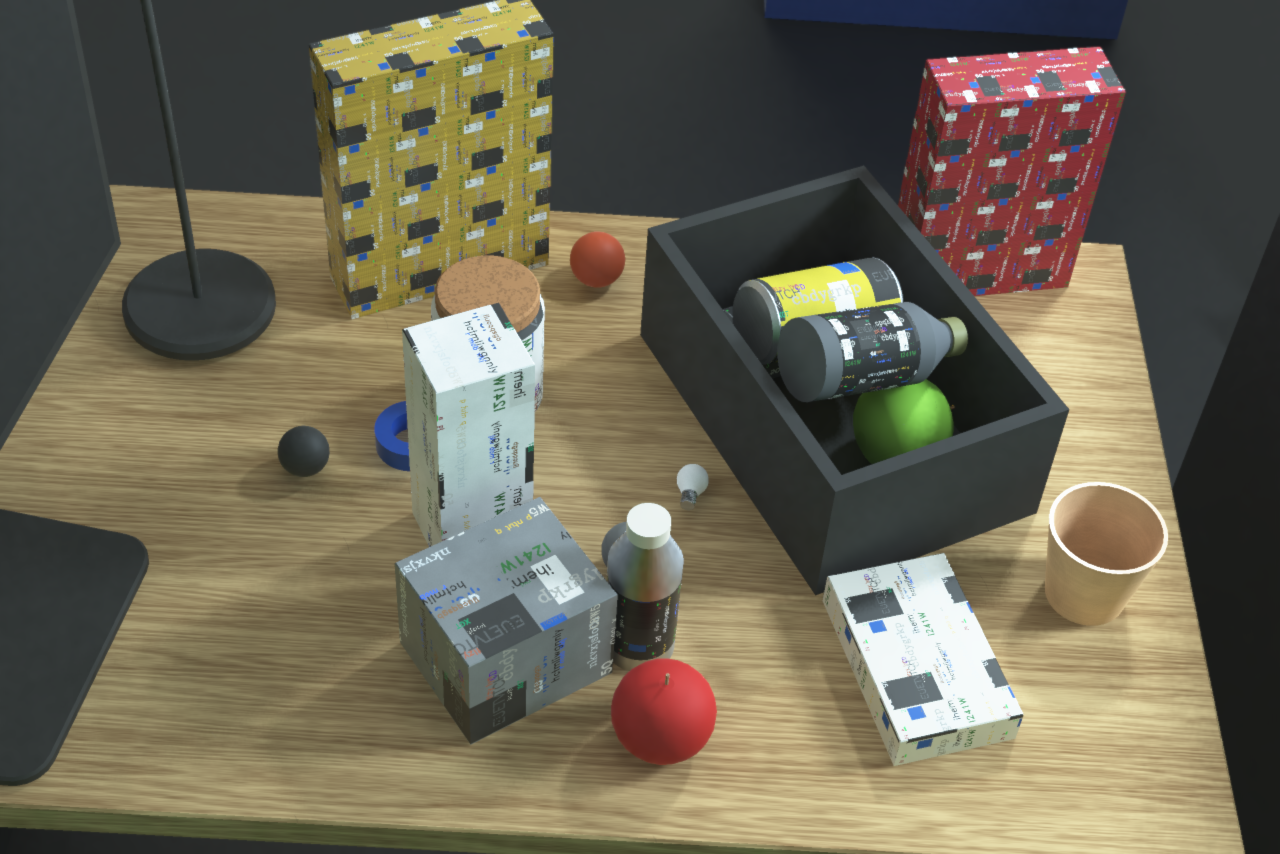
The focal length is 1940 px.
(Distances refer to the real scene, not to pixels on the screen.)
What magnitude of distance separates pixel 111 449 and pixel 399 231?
287 mm

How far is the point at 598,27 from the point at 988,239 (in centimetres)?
169.2

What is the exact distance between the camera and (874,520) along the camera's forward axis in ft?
4.64

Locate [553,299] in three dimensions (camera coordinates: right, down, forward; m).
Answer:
(-0.074, -0.109, 1.652)

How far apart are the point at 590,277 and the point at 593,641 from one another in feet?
1.31

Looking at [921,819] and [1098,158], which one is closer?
[921,819]

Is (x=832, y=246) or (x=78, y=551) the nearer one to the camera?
(x=78, y=551)

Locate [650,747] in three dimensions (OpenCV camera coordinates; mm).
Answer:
(7, 216, 1306)

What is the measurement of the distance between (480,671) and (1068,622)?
45.5 cm

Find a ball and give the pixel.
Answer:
(303,451)

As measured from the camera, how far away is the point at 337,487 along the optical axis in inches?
59.02

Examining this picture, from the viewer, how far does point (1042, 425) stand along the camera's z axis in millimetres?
1427

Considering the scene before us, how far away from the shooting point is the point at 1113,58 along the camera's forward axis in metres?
3.22

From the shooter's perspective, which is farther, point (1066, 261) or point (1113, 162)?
point (1113, 162)

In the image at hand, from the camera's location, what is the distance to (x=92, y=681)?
1363mm

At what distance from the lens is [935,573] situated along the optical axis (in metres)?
1.43

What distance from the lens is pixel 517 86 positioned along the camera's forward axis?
1521mm

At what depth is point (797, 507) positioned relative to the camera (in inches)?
56.41
